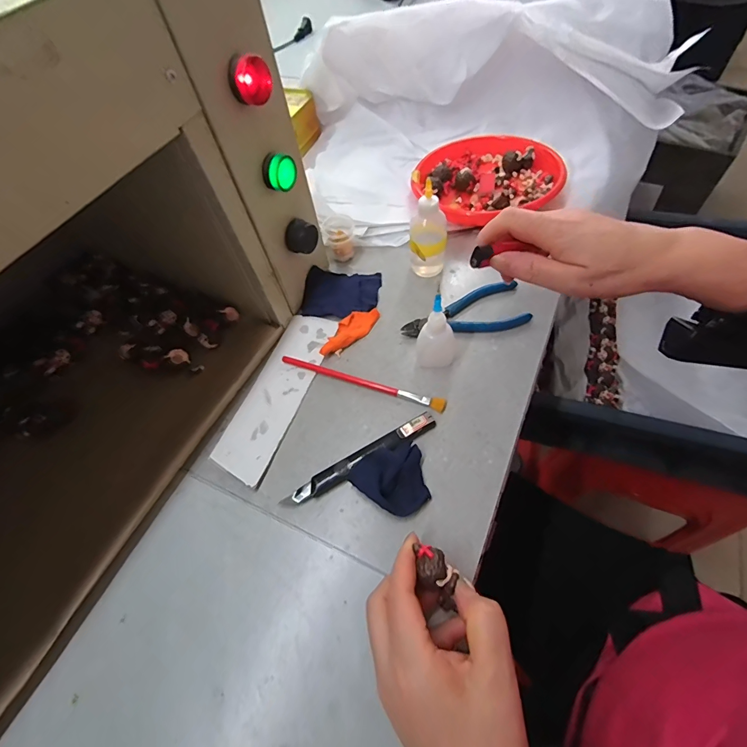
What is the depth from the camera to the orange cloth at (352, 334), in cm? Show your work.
Edge pixels: (319, 351), (379, 311)
Actual size parallel to the image plane ≈ 7.4 cm
Apparent size = √((379 − 319)² + (351 − 311)²) = 72 px
Focal length ≈ 390 px
Distance from the camera = focal length × actual size ÷ apparent size = 390 × 7.4 ÷ 72 = 40.1 cm
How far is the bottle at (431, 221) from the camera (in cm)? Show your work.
Edge pixels: (430, 178), (424, 278)
Actual size parallel to the image plane ≈ 10.3 cm
Apparent size = √((430 − 424)² + (278 − 178)²) = 100 px
Distance from the camera = focal length × actual size ÷ apparent size = 390 × 10.3 ÷ 100 = 40.2 cm
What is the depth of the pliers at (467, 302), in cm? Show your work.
Edge pixels: (404, 335), (529, 313)
Actual size parallel to the image plane ≈ 13.0 cm
Apparent size = √((529 − 404)² + (335 − 313)²) = 127 px
Distance from the camera = focal length × actual size ÷ apparent size = 390 × 13.0 ÷ 127 = 39.9 cm
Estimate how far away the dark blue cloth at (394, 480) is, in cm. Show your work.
Edge pixels: (347, 480), (424, 480)
Actual size parallel to the image plane ≈ 6.2 cm
Apparent size = 424 − 347 = 77 px
Distance from the camera = focal length × actual size ÷ apparent size = 390 × 6.2 ÷ 77 = 31.4 cm
